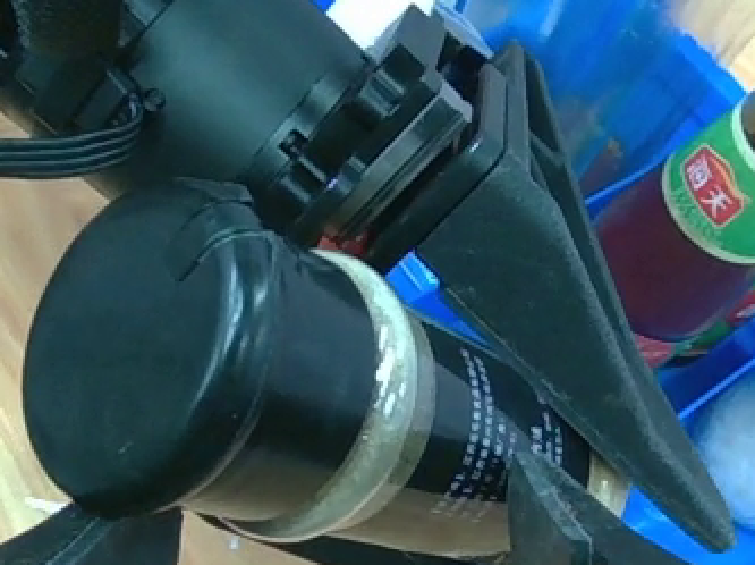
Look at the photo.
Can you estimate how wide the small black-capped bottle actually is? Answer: 35 mm
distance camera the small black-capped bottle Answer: 101 mm
